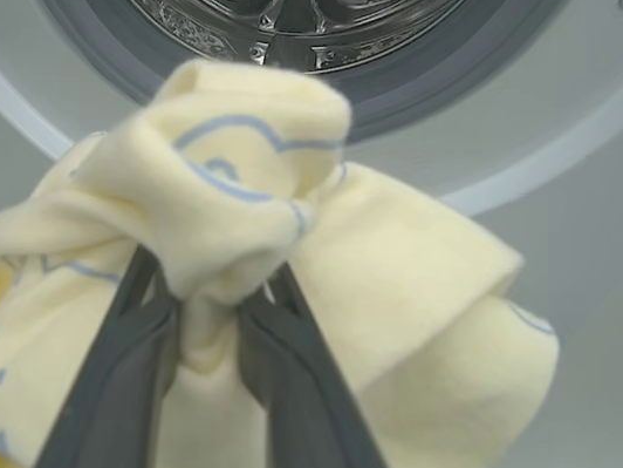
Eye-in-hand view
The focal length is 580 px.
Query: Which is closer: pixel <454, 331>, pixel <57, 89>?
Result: Pixel <454, 331>.
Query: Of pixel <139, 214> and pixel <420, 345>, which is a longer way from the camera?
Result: Pixel <420, 345>.
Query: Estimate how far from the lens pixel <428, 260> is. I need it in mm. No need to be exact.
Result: 122 mm.
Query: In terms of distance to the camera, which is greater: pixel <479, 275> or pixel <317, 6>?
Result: Pixel <317, 6>.
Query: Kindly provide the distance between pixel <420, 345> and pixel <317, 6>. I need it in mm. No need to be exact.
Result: 319 mm.
